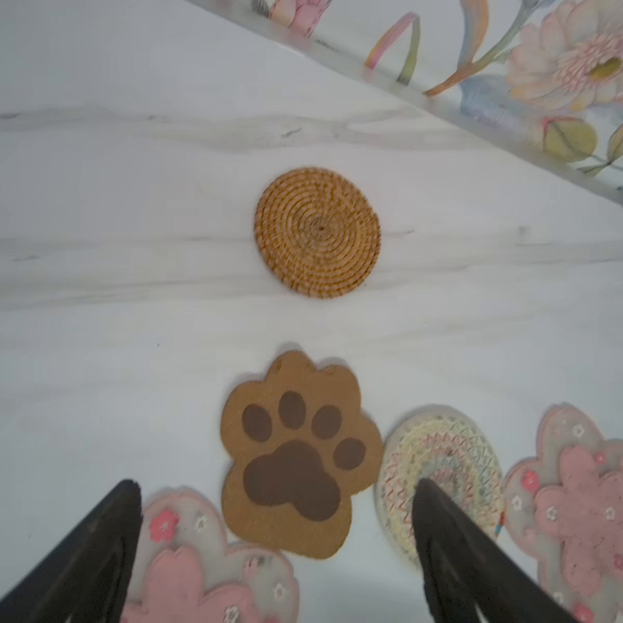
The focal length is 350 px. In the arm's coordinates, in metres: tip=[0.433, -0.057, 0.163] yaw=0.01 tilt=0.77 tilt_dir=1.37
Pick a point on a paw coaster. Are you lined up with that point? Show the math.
Paw coaster: at (301, 439)
Going straight down, the gripper lands at: (229, 449)
Error right in the picture ≈ 0.049 m
Error up in the picture ≈ 0.005 m
Picture right, in the arm's axes = (cos(yaw), sin(yaw)) = (cos(0.01), sin(0.01)) = (1.000, 0.010)
Picture up, in the arm's axes = (-sin(yaw), cos(yaw)) = (-0.010, 1.000)
Move = error right · picture right + error up · picture up = 0.049 · (1.000, 0.010) + 0.005 · (-0.010, 1.000) = (0.049, 0.005) m
New position = tip + move = (0.433, -0.057) + (0.049, 0.005) = (0.482, -0.052) m
Length of the move = √(0.049² + 0.005²) = 0.049 m
Lined up (within 0.02 m)? 0.049 ≥ 0.02, so no
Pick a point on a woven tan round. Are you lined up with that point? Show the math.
Woven tan round: at (315, 217)
Going straight down, the gripper lands at: (229, 449)
Error right in the picture ≈ 0.066 m
Error up in the picture ≈ 0.167 m
Picture right, in the arm's axes = (cos(yaw), sin(yaw)) = (cos(0.01), sin(0.01)) = (1.000, 0.010)
Picture up, in the arm's axes = (-sin(yaw), cos(yaw)) = (-0.010, 1.000)
Move = error right · picture right + error up · picture up = 0.066 · (1.000, 0.010) + 0.167 · (-0.010, 1.000) = (0.064, 0.168) m
New position = tip + move = (0.433, -0.057) + (0.064, 0.168) = (0.497, 0.111) m
Length of the move = √(0.064² + 0.168²) = 0.180 m
Lined up (within 0.02 m)? 0.180 ≥ 0.02, so no
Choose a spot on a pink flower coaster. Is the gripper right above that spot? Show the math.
Pink flower coaster: at (585, 494)
Going straight down, the gripper lands at: (229, 449)
Error right in the picture ≈ 0.286 m
Error up in the picture ≈ -0.041 m
Picture right, in the arm's axes = (cos(yaw), sin(yaw)) = (cos(0.01), sin(0.01)) = (1.000, 0.010)
Picture up, in the arm's axes = (-sin(yaw), cos(yaw)) = (-0.010, 1.000)
Move = error right · picture right + error up · picture up = 0.286 · (1.000, 0.010) + (-0.041) · (-0.010, 1.000) = (0.286, -0.038) m
New position = tip + move = (0.433, -0.057) + (0.286, -0.038) = (0.719, -0.095) m
Length of the move = √(0.286² + (-0.038)²) = 0.289 m
Lined up (within 0.02 m)? 0.289 ≥ 0.02, so no
